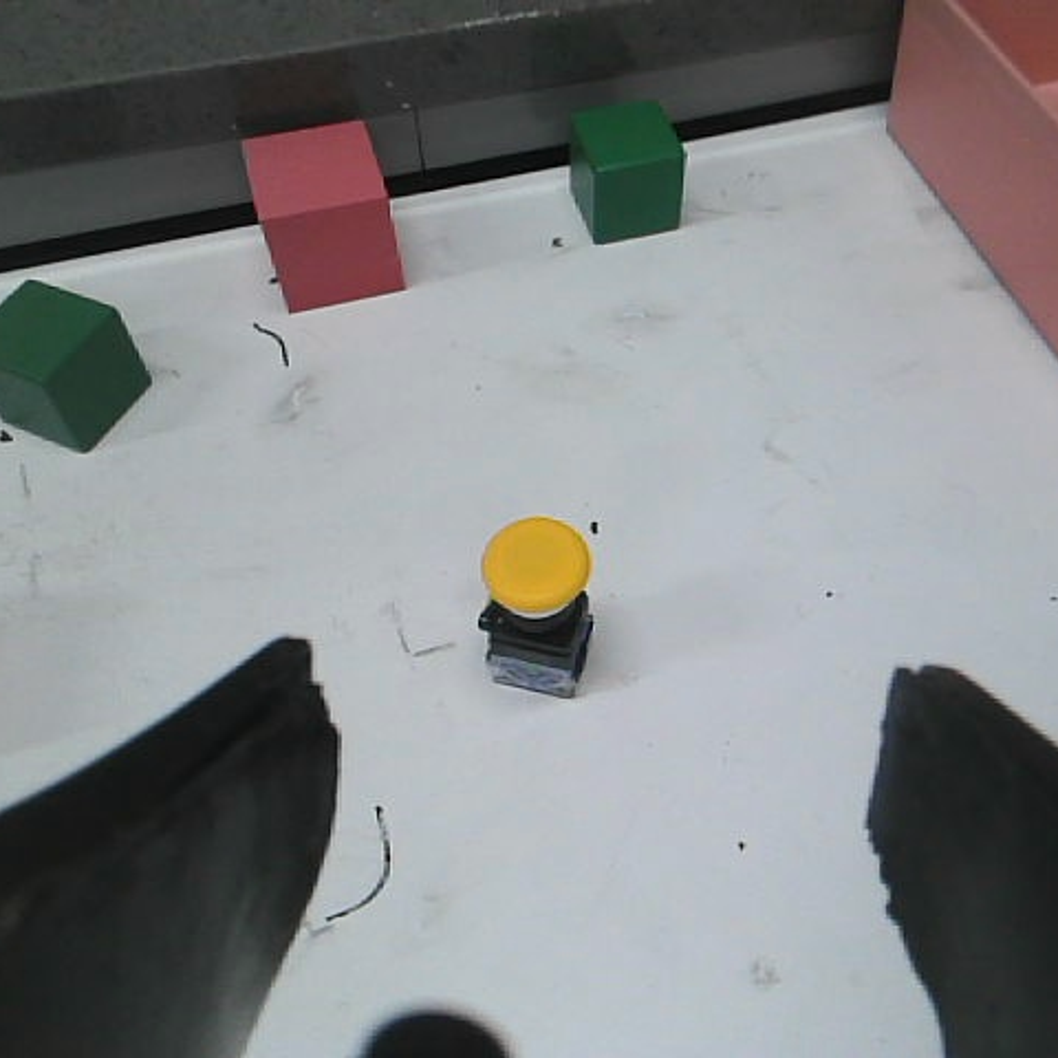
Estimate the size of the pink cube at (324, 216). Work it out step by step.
Physical size ~ 8.1 cm
Edges: (306, 131), (343, 301)
Size in the image = sqrt((343 - 306)**2 + (301 - 131)**2) = 174 px
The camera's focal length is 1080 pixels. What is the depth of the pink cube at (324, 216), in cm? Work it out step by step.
Depth = focal length * physical size / size in the image = 1080 * 8.1 / 174 = 50.3 cm
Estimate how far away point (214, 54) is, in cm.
50.1
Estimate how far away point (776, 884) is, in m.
0.380
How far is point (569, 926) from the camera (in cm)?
37.0
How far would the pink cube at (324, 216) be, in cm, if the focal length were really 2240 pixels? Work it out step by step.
Depth = focal length * physical size / size in the image = 2240 * 8.1 / 174 = 104.3 cm
